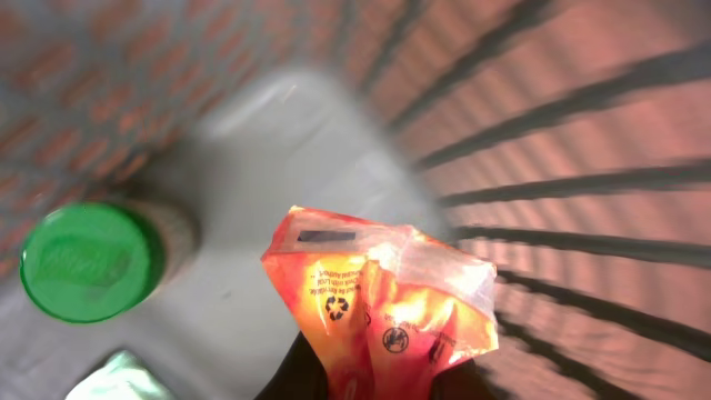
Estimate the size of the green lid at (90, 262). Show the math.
Real size ~ 6.4 cm
Edges: (69, 206), (111, 316)
Apparent size = sqrt((111 - 69)**2 + (316 - 206)**2) = 118 px
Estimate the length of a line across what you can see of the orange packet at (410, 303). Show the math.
Real size ~ 4.0 cm
Edges: (286, 303), (492, 303)
Apparent size = 492 - 286 = 206 px
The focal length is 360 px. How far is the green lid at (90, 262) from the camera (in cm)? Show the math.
Depth = focal length * real size / apparent size = 360 * 6.4 / 118 = 19.5 cm
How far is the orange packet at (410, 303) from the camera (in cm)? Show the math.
Depth = focal length * real size / apparent size = 360 * 4.0 / 206 = 7.0 cm
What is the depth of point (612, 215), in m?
0.145
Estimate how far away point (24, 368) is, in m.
0.270
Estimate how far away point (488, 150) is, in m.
0.190
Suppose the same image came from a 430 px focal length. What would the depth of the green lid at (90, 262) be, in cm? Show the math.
Depth = focal length * real size / apparent size = 430 * 6.4 / 118 = 23.3 cm
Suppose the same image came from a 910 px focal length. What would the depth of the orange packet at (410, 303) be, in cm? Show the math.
Depth = focal length * real size / apparent size = 910 * 4.0 / 206 = 17.7 cm
